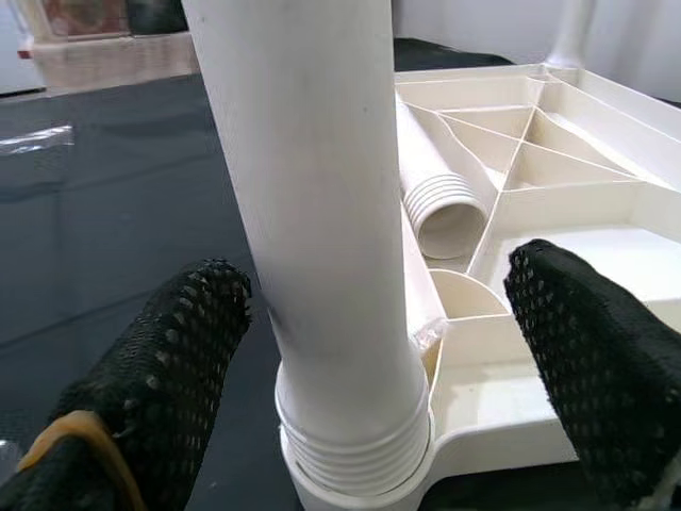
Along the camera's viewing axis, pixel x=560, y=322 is 8 cm out.
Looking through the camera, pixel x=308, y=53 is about 7 cm away.
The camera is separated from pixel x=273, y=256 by 9 cm.
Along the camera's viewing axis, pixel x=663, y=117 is 40 cm out.
